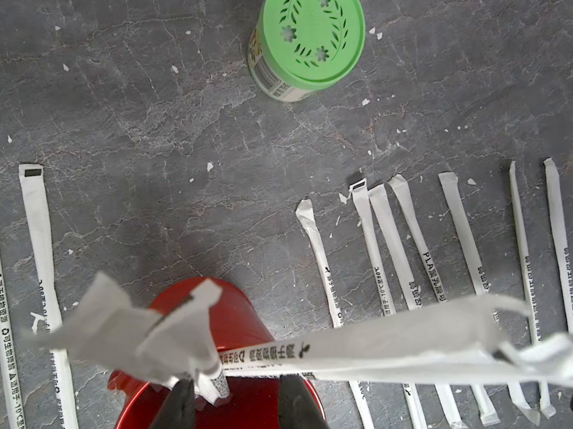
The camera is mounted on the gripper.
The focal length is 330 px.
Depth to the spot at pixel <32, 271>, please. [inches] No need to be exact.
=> 8
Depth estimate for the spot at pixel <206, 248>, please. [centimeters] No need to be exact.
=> 24
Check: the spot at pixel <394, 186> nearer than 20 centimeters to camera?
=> No
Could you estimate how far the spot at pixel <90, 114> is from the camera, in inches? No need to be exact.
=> 8
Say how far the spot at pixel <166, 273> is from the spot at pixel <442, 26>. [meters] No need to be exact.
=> 0.30
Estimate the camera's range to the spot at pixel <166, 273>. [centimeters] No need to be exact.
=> 23
